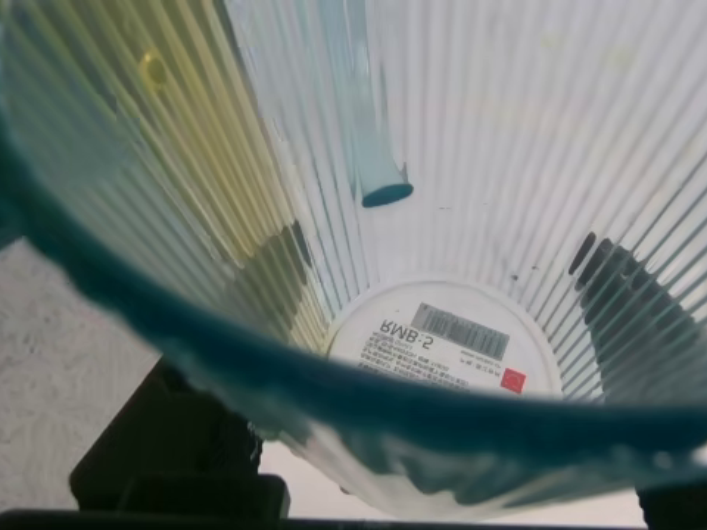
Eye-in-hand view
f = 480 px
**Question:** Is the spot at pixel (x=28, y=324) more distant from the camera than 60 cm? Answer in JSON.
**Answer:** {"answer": false}

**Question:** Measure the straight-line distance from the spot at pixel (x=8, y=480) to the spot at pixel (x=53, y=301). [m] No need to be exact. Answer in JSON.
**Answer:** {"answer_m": 0.09}

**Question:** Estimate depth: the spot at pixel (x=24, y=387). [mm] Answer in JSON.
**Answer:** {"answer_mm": 234}

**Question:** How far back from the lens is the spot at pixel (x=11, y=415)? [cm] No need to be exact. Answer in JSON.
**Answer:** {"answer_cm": 23}

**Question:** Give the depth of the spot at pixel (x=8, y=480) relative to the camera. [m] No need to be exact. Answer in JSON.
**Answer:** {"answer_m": 0.24}

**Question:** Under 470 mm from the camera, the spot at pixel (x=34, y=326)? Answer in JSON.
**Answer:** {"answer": true}

